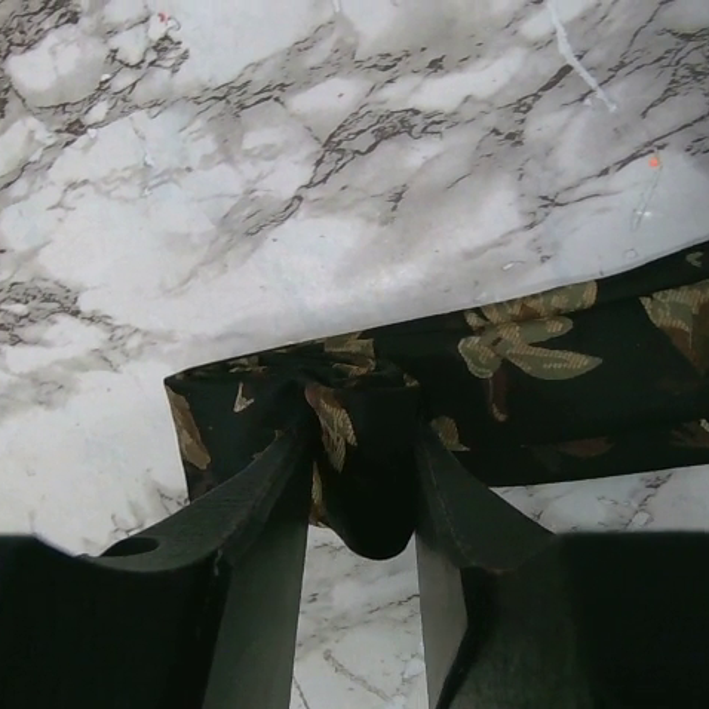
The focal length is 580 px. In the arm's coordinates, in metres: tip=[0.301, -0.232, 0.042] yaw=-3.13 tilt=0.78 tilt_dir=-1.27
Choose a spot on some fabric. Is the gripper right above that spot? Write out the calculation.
Fabric: at (708, 355)
Where the gripper would land: (362, 436)
Offset right in the image ≈ 0.081 m
Offset up in the image ≈ 0.022 m
Image right, in the arm's axes = (cos(yaw), sin(yaw)) = (cos(-3.13), sin(-3.13)) = (-1.000, -0.012)
Image up, in the arm's axes = (-sin(yaw), cos(yaw)) = (0.012, -1.000)
Move = offset right × image right + offset up × image up = 0.081 × (-1.000, -0.012) + 0.022 × (0.012, -1.000) = (-0.081, -0.023) m
Target = tip + move = (0.301, -0.232) + (-0.081, -0.023) = (0.220, -0.255) m
Length of the move = √((-0.081)² + (-0.023)²) = 0.084 m
Lined up (within 0.02 m)? 0.084 ≥ 0.02, so no
